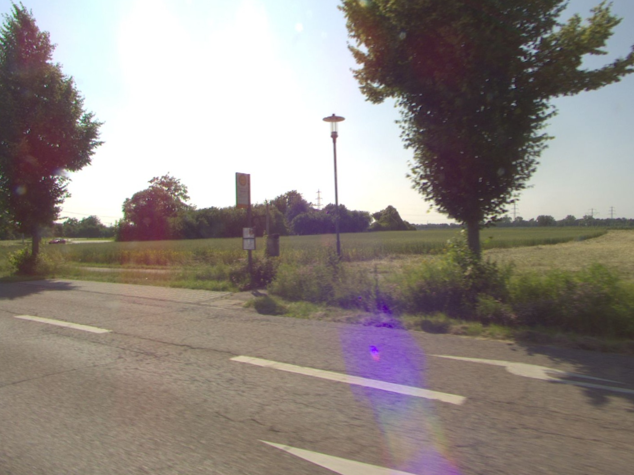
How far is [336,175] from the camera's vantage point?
41.5 feet

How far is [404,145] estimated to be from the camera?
10168 millimetres

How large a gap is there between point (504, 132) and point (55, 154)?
64.9 ft

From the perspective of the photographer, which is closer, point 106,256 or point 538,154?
point 538,154

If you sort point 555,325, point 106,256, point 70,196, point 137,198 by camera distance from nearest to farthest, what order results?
point 555,325 < point 70,196 < point 106,256 < point 137,198

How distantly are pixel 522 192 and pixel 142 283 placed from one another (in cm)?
1233

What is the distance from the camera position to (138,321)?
335 inches

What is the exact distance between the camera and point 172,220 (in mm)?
77592

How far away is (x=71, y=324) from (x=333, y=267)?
648 centimetres

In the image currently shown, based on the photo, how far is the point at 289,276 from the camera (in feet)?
40.3

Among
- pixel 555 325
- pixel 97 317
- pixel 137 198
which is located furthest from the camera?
pixel 137 198

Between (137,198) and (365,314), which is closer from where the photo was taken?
(365,314)

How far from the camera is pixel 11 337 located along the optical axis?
7106 millimetres

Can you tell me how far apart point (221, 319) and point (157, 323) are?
1164mm

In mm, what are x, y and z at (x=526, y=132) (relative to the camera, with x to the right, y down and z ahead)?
(4294, -2064, 8892)

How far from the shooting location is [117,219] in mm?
67487

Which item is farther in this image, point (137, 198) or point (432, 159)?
point (137, 198)

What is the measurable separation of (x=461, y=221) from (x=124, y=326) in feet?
23.2

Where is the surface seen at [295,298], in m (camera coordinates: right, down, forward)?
(-0.55, 1.53, 11.48)

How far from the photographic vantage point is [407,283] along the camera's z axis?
10.1 metres

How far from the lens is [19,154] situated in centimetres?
1914

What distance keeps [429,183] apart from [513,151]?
1707mm

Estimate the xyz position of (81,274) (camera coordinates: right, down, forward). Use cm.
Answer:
(-978, 148, 1882)
